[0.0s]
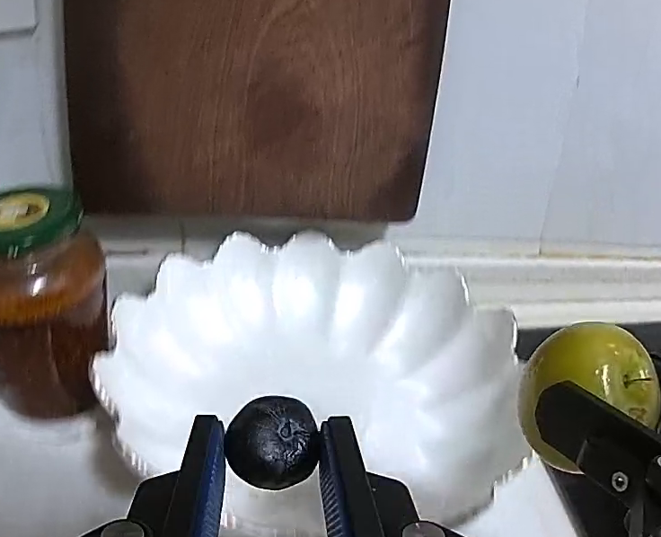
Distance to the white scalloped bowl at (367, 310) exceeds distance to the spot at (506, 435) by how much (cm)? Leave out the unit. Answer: 13.0
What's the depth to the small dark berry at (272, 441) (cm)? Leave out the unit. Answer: 11.4
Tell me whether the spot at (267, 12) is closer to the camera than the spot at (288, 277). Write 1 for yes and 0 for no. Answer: 1
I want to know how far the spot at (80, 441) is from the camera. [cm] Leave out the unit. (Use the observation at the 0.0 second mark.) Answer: 32.9
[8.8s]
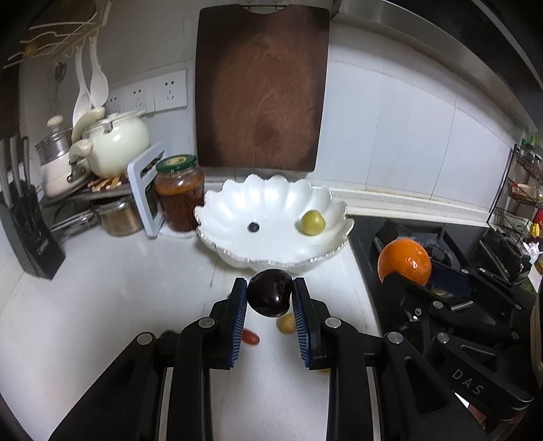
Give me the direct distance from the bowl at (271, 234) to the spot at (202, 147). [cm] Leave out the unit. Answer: 24.7
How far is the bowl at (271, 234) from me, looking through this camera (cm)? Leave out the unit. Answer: 40.6
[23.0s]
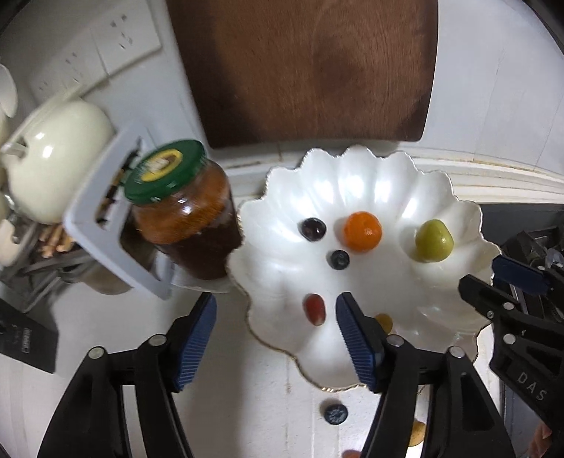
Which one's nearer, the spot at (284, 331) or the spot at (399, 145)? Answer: spot at (284, 331)
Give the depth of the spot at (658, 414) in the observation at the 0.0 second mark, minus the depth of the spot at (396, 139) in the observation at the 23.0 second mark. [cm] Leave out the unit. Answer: -9.1
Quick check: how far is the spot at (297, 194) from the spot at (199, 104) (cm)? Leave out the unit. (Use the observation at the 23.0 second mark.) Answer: 15.6
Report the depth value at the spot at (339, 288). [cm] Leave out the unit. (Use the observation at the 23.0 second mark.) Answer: 22.8
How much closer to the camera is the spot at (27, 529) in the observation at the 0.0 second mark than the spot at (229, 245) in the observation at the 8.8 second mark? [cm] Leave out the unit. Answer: 10.8
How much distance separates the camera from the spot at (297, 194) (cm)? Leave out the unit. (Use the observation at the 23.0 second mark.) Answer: 27.1
